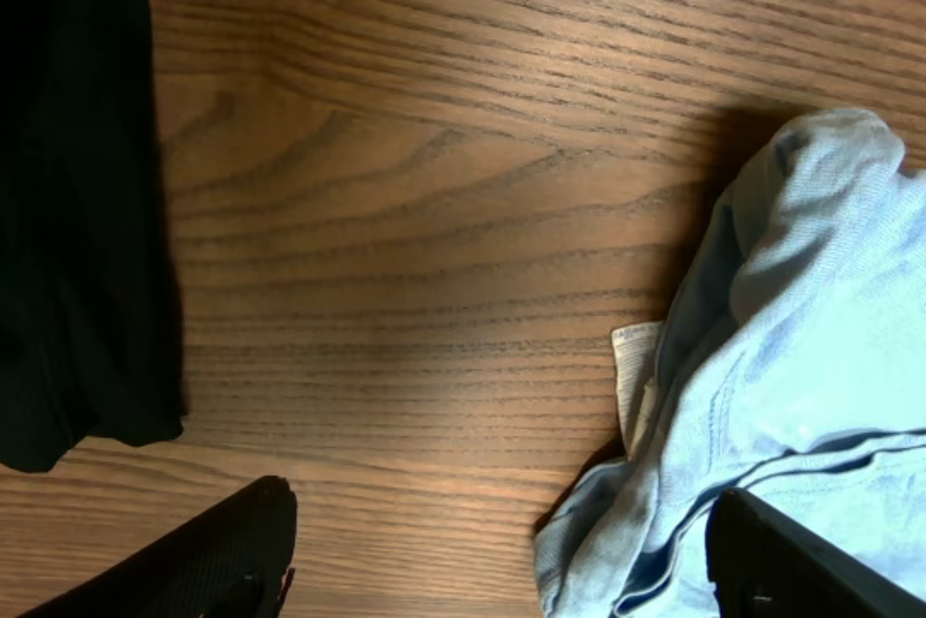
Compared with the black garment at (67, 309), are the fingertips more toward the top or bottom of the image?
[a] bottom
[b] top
[a] bottom
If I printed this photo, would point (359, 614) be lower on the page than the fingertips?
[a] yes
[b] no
[a] yes
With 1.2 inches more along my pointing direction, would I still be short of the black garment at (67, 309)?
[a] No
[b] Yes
[b] Yes
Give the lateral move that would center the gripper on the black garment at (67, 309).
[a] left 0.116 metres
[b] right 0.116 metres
[a] left 0.116 metres
